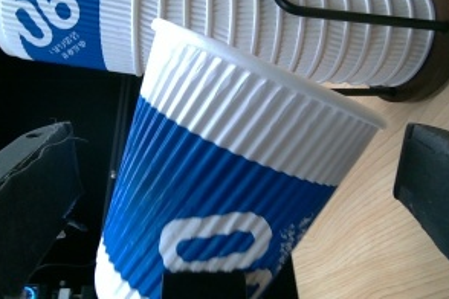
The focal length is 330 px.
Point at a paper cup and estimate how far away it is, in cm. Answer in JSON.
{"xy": [248, 139], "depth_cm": 6.8}
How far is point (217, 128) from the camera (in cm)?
6.9
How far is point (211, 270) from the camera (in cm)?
7.8
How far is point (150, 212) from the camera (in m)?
0.079
